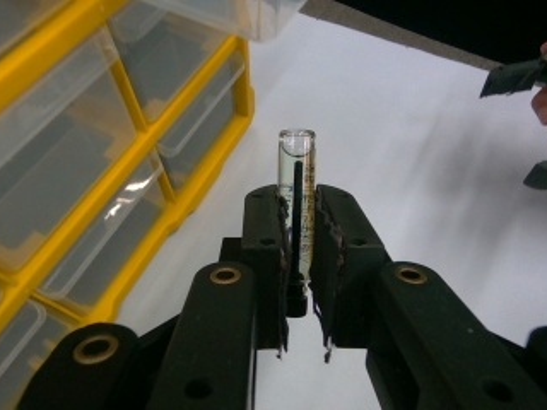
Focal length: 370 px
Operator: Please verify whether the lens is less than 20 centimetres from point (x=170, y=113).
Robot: no
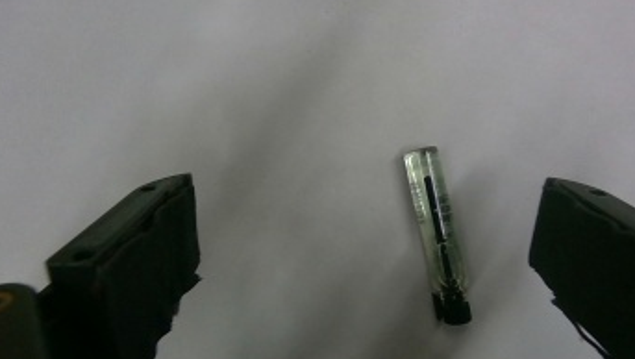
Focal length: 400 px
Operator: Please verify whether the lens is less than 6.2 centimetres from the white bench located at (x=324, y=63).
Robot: no
